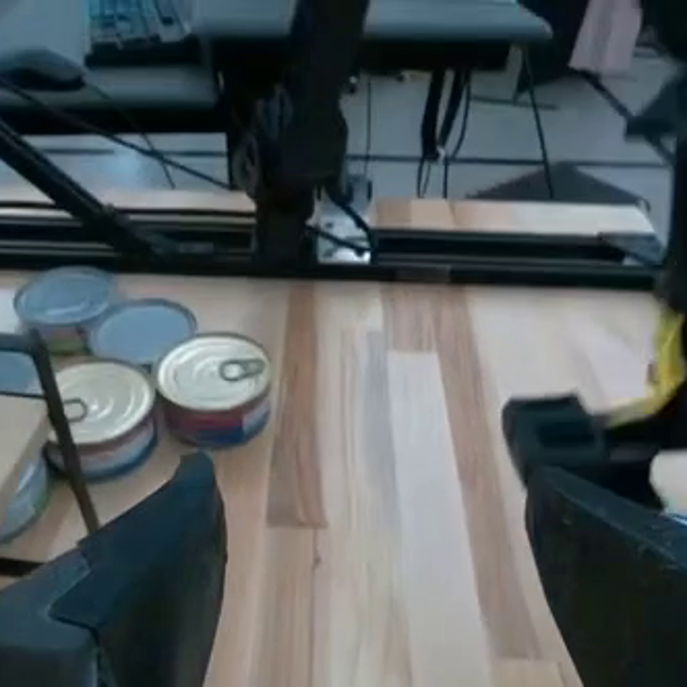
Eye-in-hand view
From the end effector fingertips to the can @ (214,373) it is 15.1 inches.
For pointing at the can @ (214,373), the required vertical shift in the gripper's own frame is down.
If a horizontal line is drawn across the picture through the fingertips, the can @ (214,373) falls above it.
